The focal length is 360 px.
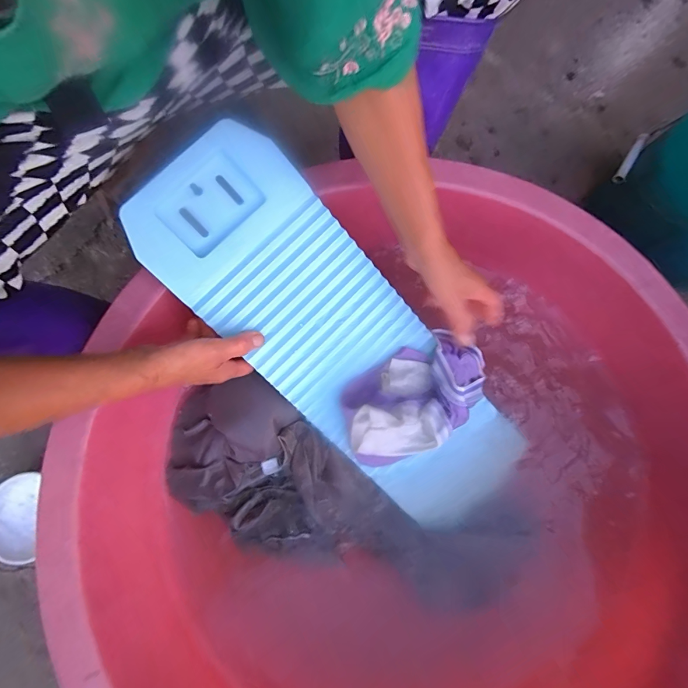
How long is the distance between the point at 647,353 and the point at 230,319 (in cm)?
48.7

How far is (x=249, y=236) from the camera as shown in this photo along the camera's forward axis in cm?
38.6

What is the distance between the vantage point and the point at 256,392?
16.70 inches

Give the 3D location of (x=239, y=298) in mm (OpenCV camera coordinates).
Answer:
(-115, -50, 392)

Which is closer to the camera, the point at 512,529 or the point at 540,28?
the point at 512,529

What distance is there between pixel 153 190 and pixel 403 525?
1.541 ft

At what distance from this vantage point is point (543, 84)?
648mm

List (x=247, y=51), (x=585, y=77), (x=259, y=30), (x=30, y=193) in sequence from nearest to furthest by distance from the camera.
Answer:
1. (x=259, y=30)
2. (x=30, y=193)
3. (x=247, y=51)
4. (x=585, y=77)

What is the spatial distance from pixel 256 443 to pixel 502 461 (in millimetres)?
315

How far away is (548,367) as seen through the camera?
0.477 m

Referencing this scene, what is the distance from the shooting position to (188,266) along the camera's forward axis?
1.217 ft

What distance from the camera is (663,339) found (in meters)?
0.406

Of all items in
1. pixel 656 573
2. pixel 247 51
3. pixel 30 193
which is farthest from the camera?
pixel 656 573

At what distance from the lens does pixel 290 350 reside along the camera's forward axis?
41.1 cm

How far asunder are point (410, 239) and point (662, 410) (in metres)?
0.363

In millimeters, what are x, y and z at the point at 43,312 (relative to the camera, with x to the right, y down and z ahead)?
(-319, -33, 378)

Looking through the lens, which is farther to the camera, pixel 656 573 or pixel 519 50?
pixel 519 50

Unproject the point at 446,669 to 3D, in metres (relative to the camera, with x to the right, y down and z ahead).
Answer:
(0.122, 0.385, 0.421)

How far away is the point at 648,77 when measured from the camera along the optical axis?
67.5 cm

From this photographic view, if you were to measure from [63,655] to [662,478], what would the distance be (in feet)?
2.091

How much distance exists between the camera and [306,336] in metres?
0.412

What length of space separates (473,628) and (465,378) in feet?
0.999

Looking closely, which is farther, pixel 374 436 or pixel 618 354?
pixel 618 354
